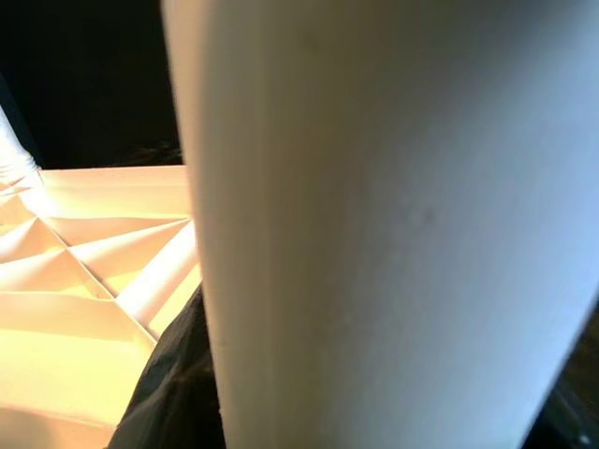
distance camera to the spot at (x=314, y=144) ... 48 millimeters
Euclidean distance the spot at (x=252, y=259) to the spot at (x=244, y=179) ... 12 millimeters
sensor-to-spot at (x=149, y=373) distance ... 64 millimeters
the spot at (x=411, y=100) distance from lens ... 45 millimeters
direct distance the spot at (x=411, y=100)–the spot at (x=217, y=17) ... 26 millimeters
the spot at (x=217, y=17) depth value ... 47 millimeters
